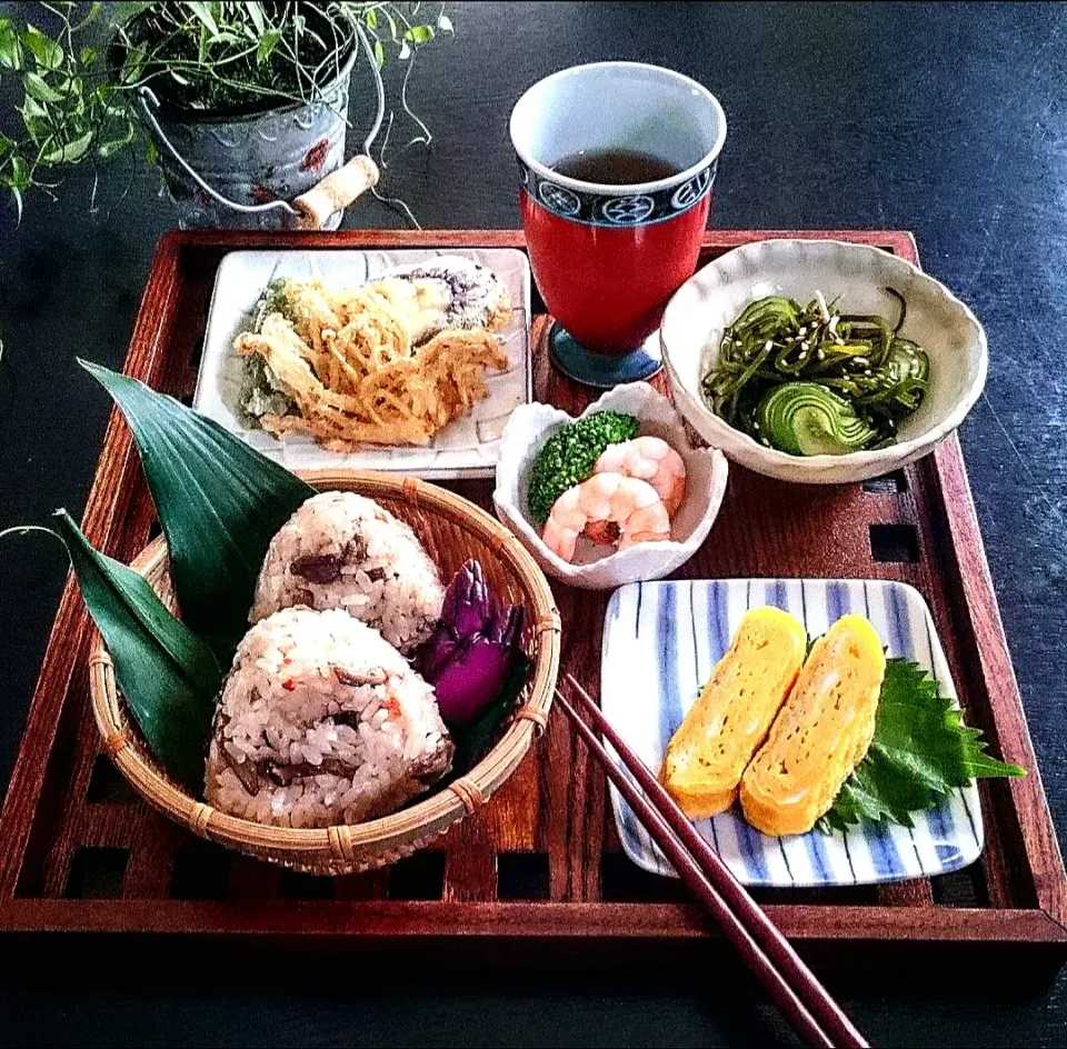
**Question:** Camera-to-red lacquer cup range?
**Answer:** Seen from the camera, the red lacquer cup lies at a depth of 644 millimetres.

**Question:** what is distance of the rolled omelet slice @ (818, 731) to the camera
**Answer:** From where the picture was taken, the rolled omelet slice @ (818, 731) is about 562 millimetres away.

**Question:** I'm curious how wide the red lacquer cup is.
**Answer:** The breadth of the red lacquer cup is about 75 millimetres.

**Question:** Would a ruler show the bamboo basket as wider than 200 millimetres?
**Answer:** No.

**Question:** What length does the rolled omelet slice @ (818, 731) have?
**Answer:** At full length, the rolled omelet slice @ (818, 731) measures close to 77 millimetres.

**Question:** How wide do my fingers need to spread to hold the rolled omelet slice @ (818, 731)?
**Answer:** The span of the rolled omelet slice @ (818, 731) from edge to edge is 31 millimetres.

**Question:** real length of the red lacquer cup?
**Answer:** Based on the photo, the length of the red lacquer cup is estimated at 129 millimetres.

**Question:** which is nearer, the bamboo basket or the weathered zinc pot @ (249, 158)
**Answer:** From the camera's viewpoint, the closer of the bamboo basket and the weathered zinc pot @ (249, 158) is the bamboo basket.

